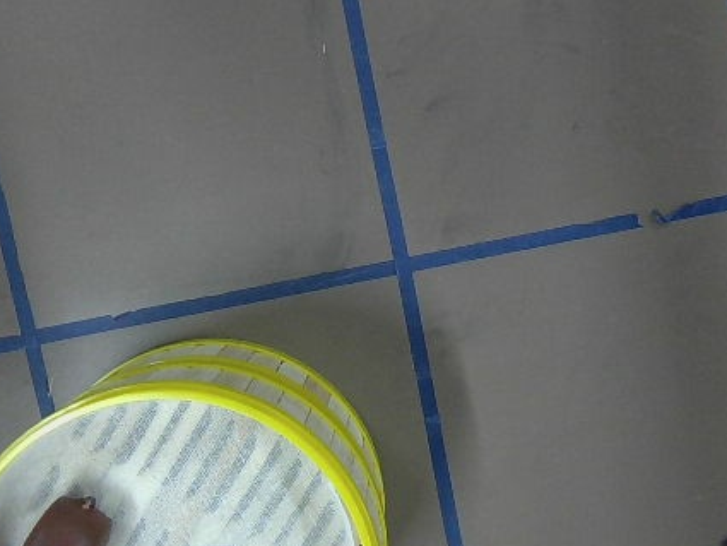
Query: How far off is the spot at 461,118 from the spot at 351,5?
(A) 0.409 meters
(B) 0.097 meters
(C) 0.199 meters
(D) 0.838 meters
Result: B
Query: the spot at 461,118 further than 0.2 meters from cam
(A) Yes
(B) No
Result: A
Query: Let me check the distance from the spot at 100,233 to the spot at 260,401.
(A) 0.185 meters
(B) 0.119 meters
Result: A
